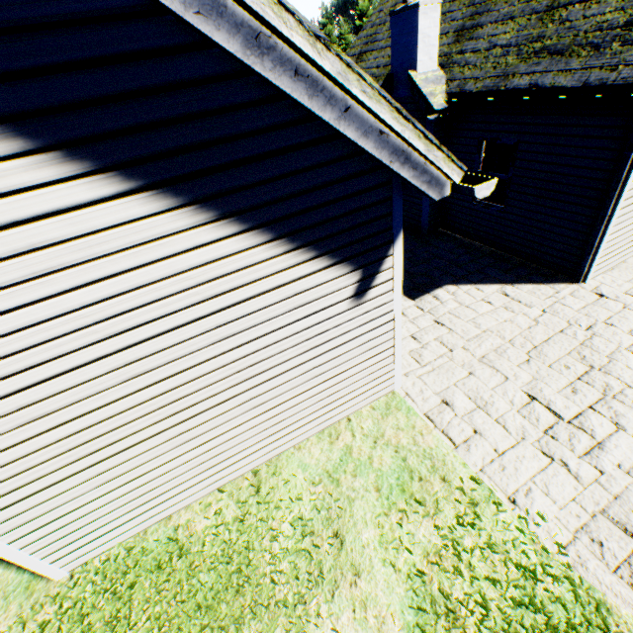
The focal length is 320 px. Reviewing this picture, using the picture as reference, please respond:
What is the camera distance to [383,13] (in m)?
11.2

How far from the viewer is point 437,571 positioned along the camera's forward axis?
3381 millimetres

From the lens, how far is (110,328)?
107 inches

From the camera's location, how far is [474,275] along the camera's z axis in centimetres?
749

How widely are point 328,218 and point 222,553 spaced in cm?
407

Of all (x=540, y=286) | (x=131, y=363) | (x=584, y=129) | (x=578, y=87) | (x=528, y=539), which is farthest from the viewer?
(x=540, y=286)

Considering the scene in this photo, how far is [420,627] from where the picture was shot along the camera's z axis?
9.96 ft

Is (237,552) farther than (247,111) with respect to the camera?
Yes

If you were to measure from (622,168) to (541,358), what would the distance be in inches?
136

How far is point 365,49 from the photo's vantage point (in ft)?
36.6

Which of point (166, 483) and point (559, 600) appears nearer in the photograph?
point (559, 600)

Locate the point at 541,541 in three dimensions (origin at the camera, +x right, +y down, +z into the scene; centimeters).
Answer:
(245, 245, 344)

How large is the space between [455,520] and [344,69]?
14.9ft

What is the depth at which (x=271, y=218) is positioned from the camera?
288 cm

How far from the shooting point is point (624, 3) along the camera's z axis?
5.25 metres

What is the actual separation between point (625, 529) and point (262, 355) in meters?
4.35

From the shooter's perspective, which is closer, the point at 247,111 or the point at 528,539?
the point at 247,111

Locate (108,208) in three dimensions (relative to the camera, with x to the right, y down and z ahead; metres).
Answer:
(-1.50, -0.78, 2.29)

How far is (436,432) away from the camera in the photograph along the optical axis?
459 centimetres

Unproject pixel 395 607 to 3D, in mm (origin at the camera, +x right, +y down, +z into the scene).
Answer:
(798, 2955, 3211)

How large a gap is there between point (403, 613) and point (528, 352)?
14.1 ft

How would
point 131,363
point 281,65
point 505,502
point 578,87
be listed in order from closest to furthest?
point 281,65
point 131,363
point 505,502
point 578,87

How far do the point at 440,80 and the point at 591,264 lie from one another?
5428 mm
